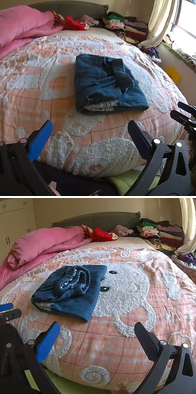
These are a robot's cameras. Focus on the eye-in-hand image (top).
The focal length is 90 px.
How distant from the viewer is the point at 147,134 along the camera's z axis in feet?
0.252

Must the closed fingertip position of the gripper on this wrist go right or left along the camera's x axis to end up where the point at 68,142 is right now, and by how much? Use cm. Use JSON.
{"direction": "left", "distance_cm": 4.2}

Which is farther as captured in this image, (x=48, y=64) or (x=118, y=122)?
(x=48, y=64)

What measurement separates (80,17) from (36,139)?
2.002 meters

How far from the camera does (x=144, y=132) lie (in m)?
0.081

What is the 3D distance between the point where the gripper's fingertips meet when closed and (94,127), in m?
0.059

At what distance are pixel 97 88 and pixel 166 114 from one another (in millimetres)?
259

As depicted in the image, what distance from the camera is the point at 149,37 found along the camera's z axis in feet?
4.475

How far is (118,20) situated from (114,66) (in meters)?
1.801

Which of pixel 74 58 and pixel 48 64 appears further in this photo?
pixel 74 58

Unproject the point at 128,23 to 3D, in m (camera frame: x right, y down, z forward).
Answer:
(0.652, -1.463, 1.325)

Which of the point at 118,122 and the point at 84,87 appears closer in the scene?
the point at 84,87

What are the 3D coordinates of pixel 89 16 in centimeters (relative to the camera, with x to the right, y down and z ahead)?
(-12.2, -167.0, 135.5)

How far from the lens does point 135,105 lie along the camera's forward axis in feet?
0.689

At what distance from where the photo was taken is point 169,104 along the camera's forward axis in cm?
28.8

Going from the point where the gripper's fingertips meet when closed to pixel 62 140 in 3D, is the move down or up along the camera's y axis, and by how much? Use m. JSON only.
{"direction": "down", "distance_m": 0.047}

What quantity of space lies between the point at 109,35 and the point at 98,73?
1.019 m

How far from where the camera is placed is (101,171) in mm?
158

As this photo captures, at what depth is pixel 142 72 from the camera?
0.380 meters

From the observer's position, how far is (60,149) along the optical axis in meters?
0.143

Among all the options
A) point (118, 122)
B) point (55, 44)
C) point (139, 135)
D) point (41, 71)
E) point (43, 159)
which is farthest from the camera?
point (55, 44)

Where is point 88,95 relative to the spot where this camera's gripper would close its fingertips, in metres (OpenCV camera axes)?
(-0.004, -0.036, 0.029)

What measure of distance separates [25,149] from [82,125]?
0.132 metres

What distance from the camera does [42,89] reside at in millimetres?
196

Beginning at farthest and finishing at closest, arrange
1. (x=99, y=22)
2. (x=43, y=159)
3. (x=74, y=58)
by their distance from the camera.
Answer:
(x=99, y=22) → (x=74, y=58) → (x=43, y=159)

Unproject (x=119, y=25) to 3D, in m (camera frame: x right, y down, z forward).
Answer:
(0.449, -1.346, 1.318)

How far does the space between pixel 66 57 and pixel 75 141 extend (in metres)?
0.298
